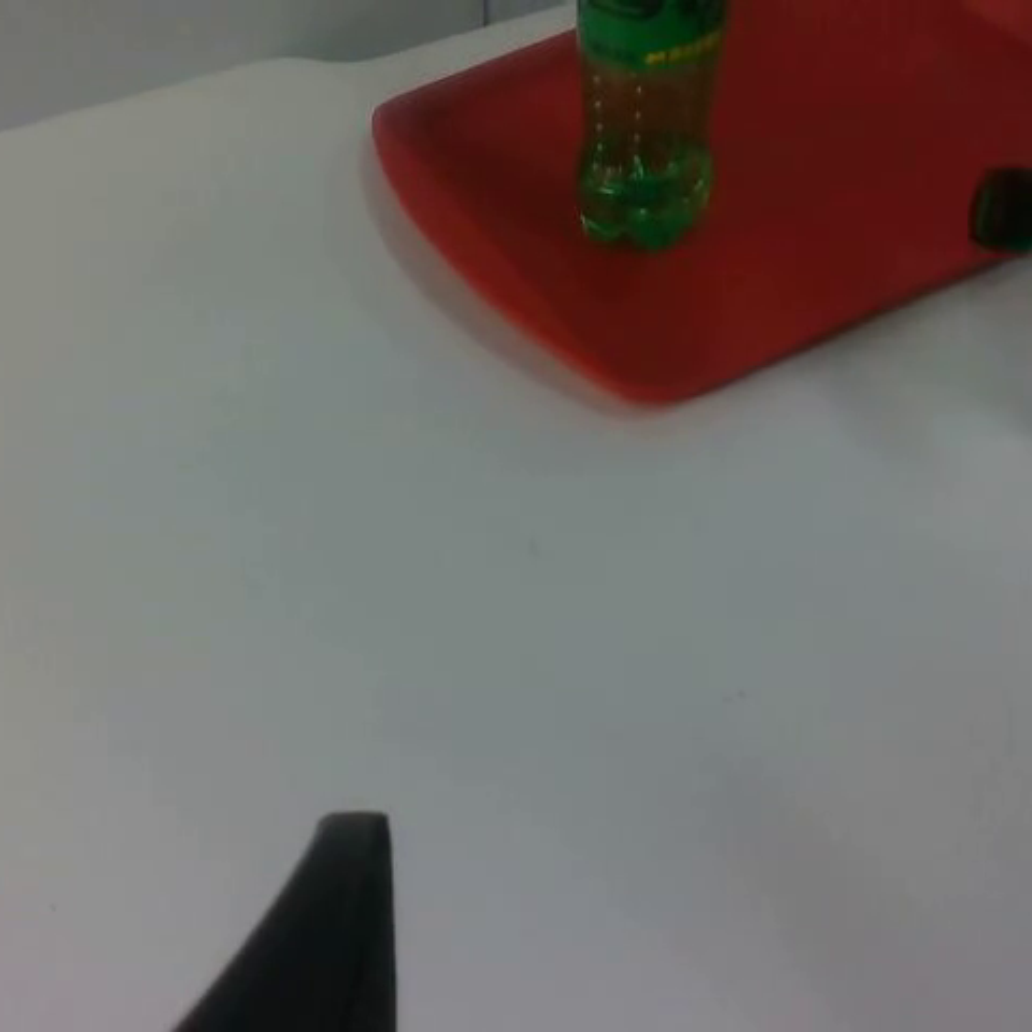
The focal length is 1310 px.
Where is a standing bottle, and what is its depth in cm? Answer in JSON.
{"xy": [650, 130], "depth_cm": 56.2}
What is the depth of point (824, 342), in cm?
56.9
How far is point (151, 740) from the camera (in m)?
0.465
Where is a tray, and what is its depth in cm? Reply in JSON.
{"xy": [803, 256], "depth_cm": 59.9}
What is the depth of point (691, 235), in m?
0.613
